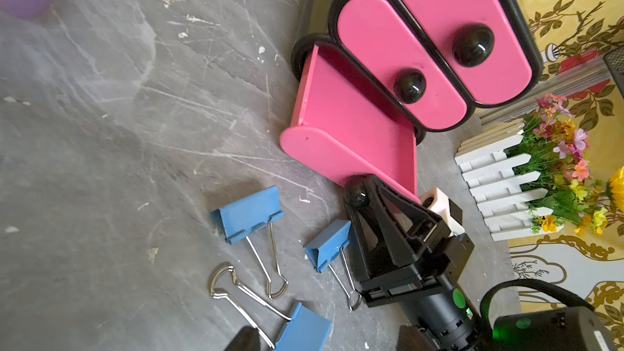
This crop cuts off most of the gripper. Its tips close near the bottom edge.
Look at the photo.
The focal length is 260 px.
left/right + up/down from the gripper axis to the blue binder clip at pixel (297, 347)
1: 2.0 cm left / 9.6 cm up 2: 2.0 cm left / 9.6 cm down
2
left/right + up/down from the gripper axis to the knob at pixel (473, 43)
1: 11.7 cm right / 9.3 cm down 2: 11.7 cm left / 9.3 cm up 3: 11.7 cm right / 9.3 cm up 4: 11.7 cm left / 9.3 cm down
3
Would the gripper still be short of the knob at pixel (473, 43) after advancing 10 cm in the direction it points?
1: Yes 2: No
1
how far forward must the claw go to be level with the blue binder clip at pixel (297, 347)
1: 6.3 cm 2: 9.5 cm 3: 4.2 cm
1
